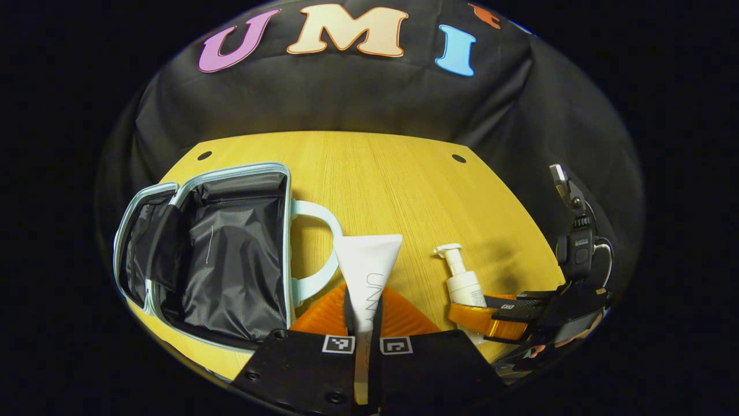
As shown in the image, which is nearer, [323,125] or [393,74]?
[393,74]

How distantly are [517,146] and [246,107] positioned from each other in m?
1.225

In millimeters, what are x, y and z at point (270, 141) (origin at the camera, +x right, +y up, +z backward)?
(-307, 245, -481)

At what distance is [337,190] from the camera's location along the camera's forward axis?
0.360m

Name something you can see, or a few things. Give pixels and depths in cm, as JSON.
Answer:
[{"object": "white tube", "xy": [368, 266], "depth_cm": 12.9}, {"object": "open suitcase", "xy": [214, 253], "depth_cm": 20.6}]

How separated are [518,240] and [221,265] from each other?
582 mm

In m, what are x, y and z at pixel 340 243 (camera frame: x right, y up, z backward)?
(-0.022, -0.028, -0.137)

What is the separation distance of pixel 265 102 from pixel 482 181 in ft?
2.408

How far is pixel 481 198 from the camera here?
1.351ft

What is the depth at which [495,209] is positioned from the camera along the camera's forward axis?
15.34 inches

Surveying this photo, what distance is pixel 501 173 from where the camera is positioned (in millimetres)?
802

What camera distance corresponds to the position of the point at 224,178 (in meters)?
0.253

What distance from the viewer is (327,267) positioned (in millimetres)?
194

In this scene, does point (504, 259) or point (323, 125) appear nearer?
point (504, 259)

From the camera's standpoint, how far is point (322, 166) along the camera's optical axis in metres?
0.414

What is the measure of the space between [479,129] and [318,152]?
2.232ft

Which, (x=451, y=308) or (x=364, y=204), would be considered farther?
(x=364, y=204)

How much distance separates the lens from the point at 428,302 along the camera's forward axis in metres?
0.222
